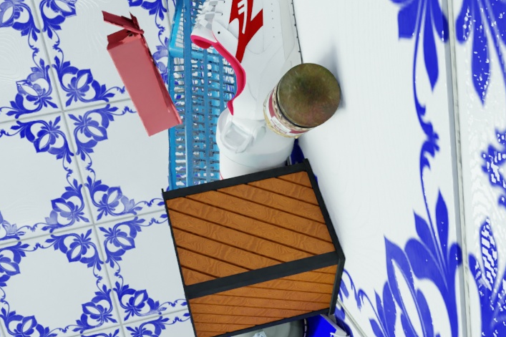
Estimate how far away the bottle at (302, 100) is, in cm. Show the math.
Endpoints: (264, 102), (340, 102)
Physical size ≈ 7.3 cm
Size in pixels = 340 - 264 = 76 px
Focal length ≈ 660 px
Depth = focal length · physical size / size in pixels = 660 · 7.3 / 76 = 63.4 cm
